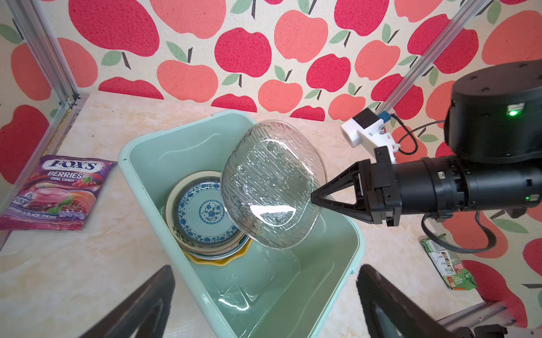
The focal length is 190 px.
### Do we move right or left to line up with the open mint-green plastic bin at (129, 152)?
left

